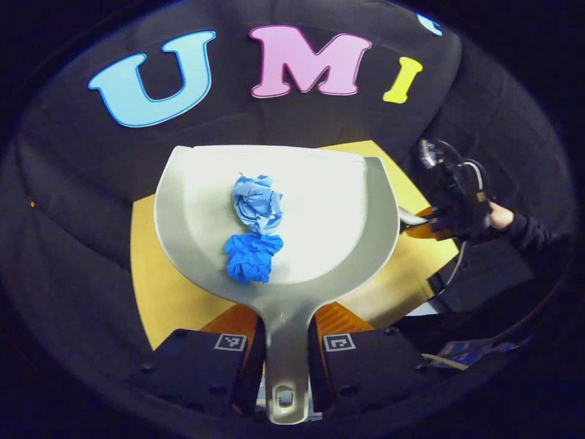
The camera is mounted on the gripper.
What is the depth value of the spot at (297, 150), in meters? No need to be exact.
approximately 0.16 m
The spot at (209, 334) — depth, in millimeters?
approximately 69 mm
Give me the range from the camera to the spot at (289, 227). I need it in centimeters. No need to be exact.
approximately 16 cm
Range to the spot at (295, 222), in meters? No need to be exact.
approximately 0.16 m
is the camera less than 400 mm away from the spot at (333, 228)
yep
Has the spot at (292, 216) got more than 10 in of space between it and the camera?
nope
